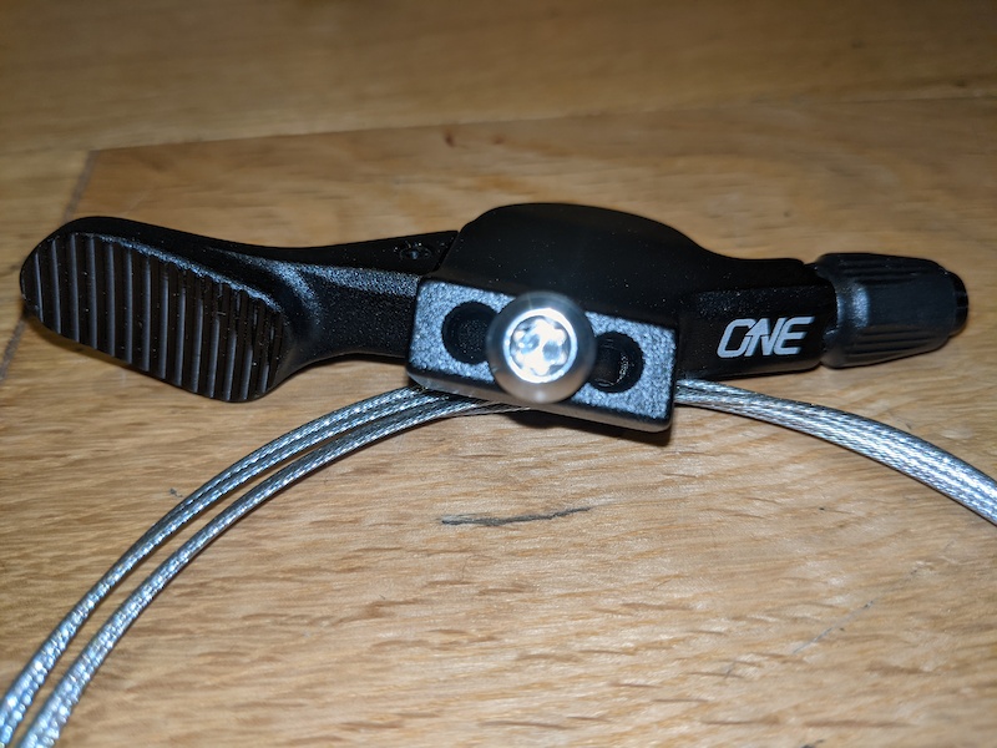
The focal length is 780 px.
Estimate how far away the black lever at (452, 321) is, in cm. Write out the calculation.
Edges: (23, 274), (946, 344)
Physical span ≈ 8.8 cm
Span in the image = √((946 - 23)² + (344 - 274)²) = 926 px
Depth = focal length × physical span / span in the image = 780 × 8.8 / 926 = 7.4 cm
